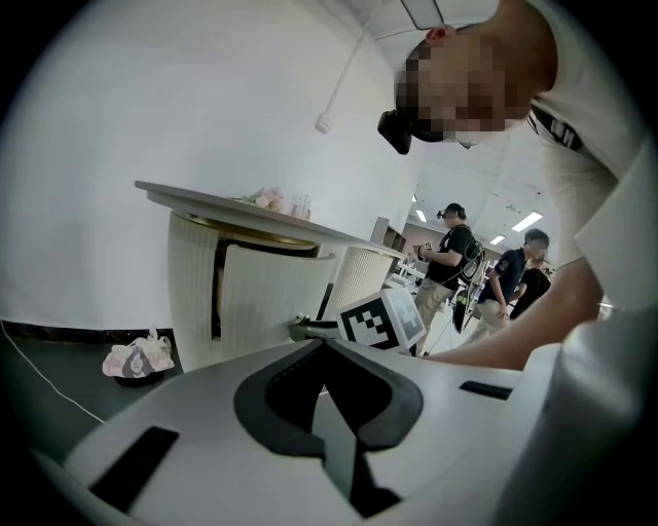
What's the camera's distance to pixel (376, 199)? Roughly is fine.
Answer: About 1.43 m
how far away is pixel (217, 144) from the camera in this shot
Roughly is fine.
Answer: About 0.44 m
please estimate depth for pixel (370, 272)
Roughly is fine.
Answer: About 0.85 m
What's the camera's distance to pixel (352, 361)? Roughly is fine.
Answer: About 0.08 m
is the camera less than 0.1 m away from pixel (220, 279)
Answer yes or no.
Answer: No
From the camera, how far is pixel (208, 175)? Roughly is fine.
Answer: About 0.48 m
